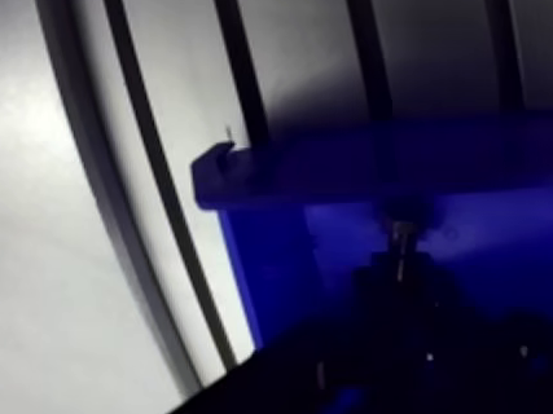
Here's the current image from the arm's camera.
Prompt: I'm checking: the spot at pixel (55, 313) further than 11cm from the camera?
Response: yes

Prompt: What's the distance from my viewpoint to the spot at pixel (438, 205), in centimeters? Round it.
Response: 19cm

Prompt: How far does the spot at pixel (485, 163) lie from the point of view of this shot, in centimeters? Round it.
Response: 12cm

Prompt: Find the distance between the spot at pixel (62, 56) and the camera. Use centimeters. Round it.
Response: 20cm

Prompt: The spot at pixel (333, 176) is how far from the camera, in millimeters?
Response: 131mm

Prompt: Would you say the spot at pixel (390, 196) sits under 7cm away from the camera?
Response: no

